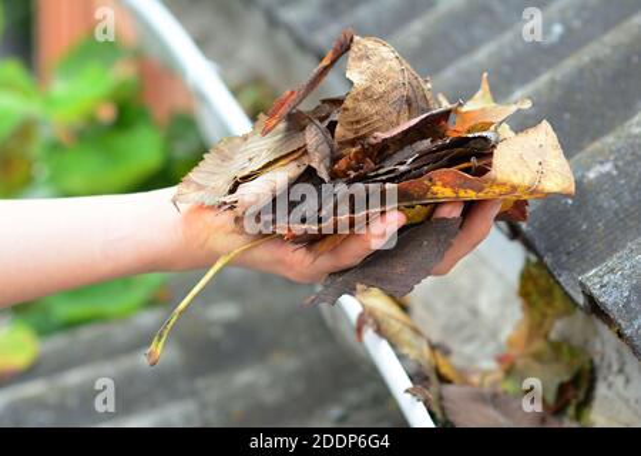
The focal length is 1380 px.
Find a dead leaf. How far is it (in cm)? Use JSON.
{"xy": [504, 175], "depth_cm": 70.9}
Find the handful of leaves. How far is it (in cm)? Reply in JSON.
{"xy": [373, 158], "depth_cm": 75.5}
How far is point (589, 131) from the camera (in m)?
0.893
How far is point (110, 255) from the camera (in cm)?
79.8
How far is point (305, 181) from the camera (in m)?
0.761
